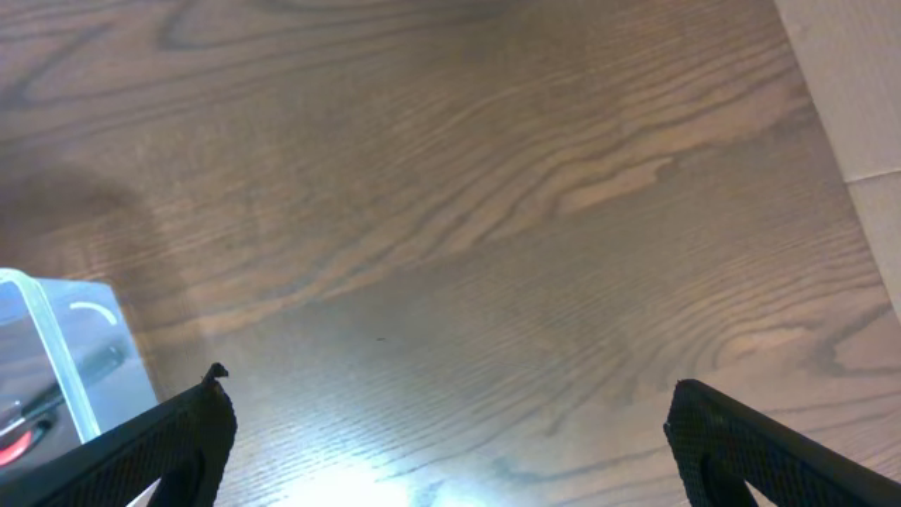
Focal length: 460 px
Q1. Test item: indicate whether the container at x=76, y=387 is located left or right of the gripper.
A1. left

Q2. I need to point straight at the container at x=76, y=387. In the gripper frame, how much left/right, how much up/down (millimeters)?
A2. 234 to the left, 126 down

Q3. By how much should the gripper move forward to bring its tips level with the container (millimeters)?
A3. 150

